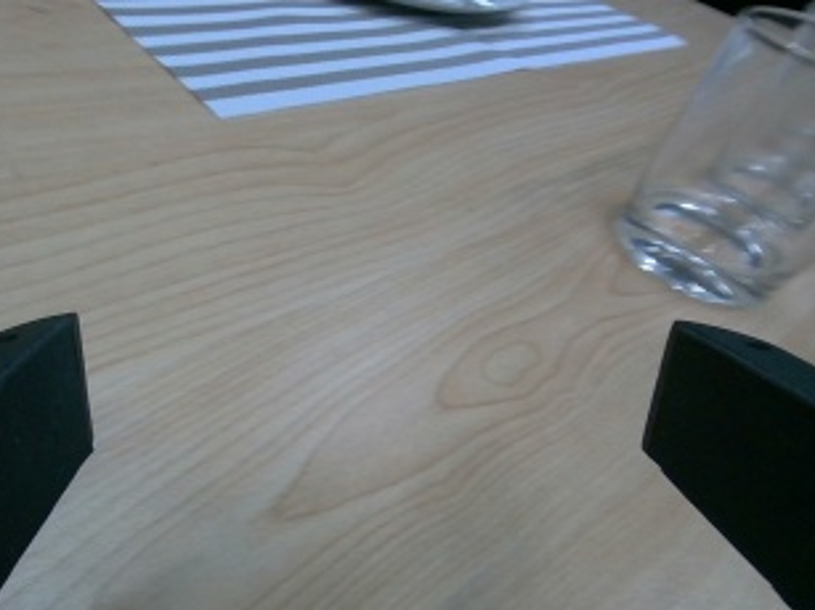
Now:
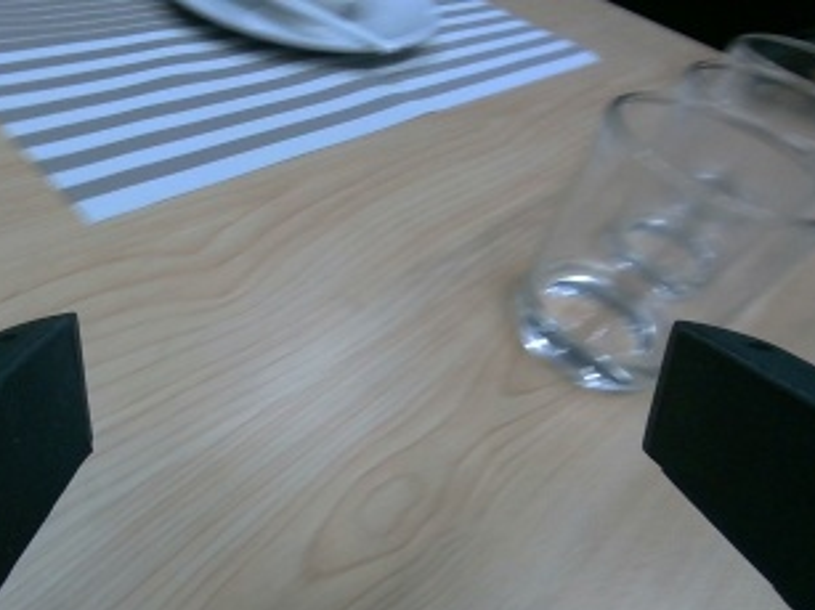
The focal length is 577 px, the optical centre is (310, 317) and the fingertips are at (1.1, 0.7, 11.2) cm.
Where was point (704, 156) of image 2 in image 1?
[806, 117]
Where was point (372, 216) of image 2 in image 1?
[477, 142]
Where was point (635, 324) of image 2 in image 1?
[742, 246]
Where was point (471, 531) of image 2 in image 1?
[589, 394]
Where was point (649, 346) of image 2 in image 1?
[756, 264]
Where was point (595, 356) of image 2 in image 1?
[700, 272]
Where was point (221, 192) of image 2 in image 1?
[337, 108]
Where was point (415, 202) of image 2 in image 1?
[516, 136]
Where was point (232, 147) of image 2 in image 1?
[344, 75]
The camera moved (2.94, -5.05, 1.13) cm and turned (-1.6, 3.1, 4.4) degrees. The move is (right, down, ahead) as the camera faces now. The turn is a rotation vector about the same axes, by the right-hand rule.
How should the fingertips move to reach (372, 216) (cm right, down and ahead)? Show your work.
Match in image 1: (477, 142)
Lens distortion: small
With the camera's turn undone = (477, 142) rotated by (1.6, -3.1, -4.4) degrees = (431, 116)
Parallax in y = 116 - 216 = -100 px
Pixels from centre = 116 - 317 = -201 px
Depth = (focal length * move down - pixels from centre * move ahead) / parallax = (577 * (-5.05) - (-201) * 1.13) / (-100) = (-2913.85 - (-227.13)) / (-100) = -2686.72 / (-100) = 26.9 cm
Right of the camera = (x - centre x) * depth / focal length = (372 - 310) * 26.9 / 577 = 2.9 cm
Down from the camera = (y - centre y) * depth / focal length = (216 - 317) * 26.9 / 577 = -4.7 cm
From the fingertips = (right, down, depth) - fingertips = (2.9, -4.7, 26.9) - (1.1, 0.7, 11.2) = (1.8, -5.4, 15.7) cm
Between the fingers? no
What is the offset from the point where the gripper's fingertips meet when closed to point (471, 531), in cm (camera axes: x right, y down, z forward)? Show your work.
Match in image 1: (589, 394)
Lens distortion: small
With the camera's turn undone = (589, 394) rotated by (1.6, -3.1, -4.4) degrees = (555, 356)
Parallax in y = 356 - 531 = -175 px
Pixels from centre = 356 - 317 = 39 px
Depth = (focal length * move down - pixels from centre * move ahead) / parallax = (577 * (-5.05) - 39 * 1.13) / (-175) = (-2913.85 - 44.07) / (-175) = -2957.92 / (-175) = 16.9 cm
Right of the camera = (x - centre x) * depth / focal length = (471 - 310) * 16.9 / 577 = 4.7 cm
Down from the camera = (y - centre y) * depth / focal length = (531 - 317) * 16.9 / 577 = 6.3 cm
From the fingertips = (right, down, depth) - fingertips = (4.7, 6.3, 16.9) - (1.1, 0.7, 11.2) = (3.6, 5.6, 5.7) cm
Between the fingers? no
